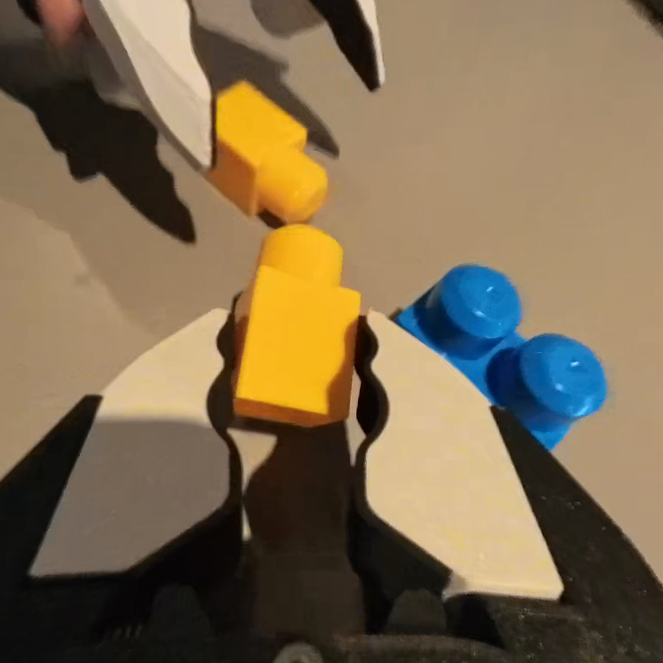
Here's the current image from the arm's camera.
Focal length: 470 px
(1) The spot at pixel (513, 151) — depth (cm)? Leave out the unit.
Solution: 27.2
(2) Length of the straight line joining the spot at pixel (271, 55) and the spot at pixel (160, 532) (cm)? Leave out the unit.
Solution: 27.3
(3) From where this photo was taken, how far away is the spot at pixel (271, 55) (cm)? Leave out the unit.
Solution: 26.6
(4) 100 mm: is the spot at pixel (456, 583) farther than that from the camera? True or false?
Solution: false
